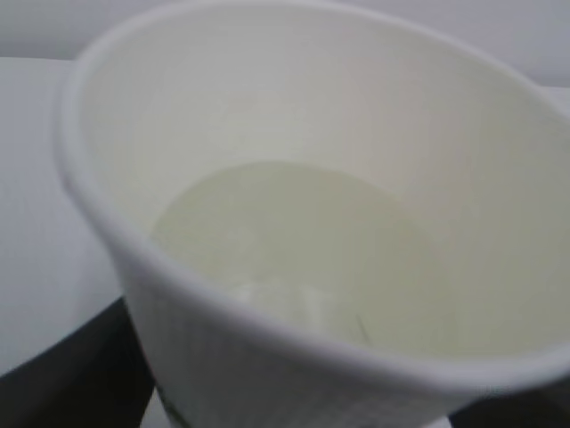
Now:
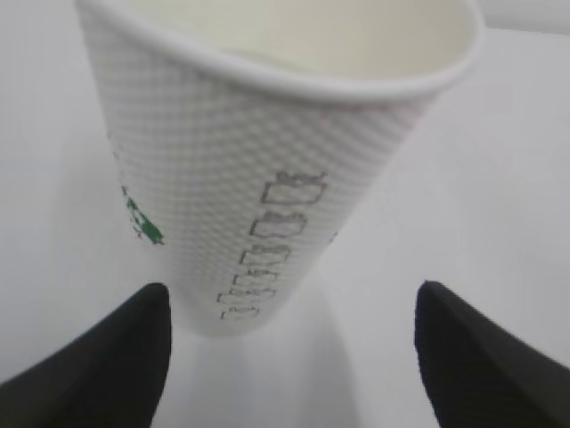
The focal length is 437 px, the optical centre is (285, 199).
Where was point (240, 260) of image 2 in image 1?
out of view
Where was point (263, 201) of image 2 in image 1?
out of view
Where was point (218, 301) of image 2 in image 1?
out of view
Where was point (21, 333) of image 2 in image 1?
out of view
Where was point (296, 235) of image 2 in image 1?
out of view
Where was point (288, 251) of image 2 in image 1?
out of view
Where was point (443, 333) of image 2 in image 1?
on the gripper
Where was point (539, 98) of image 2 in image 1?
out of view
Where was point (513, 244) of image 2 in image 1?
out of view
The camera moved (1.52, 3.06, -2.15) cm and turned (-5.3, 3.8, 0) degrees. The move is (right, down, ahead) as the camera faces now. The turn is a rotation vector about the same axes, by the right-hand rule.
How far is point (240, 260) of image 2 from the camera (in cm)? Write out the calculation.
Match in image 1: out of view, so can't triangulate
Depth ≈ 11.1 cm
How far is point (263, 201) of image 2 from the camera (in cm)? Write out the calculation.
Match in image 1: out of view, so can't triangulate
Depth ≈ 8.9 cm
